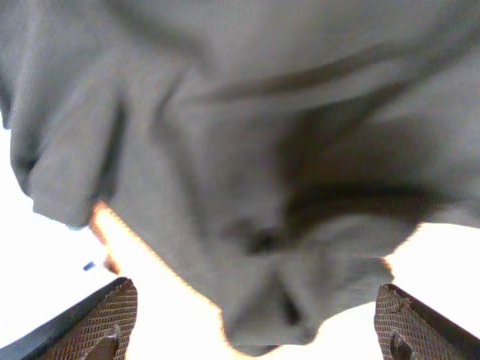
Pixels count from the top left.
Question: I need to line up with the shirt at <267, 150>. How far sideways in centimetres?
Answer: right: 0.6 centimetres

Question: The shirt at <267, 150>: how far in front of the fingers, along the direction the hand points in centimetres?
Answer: about 10.9 centimetres

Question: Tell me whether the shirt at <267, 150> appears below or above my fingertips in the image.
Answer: above

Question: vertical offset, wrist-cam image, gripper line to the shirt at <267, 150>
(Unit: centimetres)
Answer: up: 0.4 centimetres

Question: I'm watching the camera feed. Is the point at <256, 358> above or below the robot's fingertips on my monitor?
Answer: below

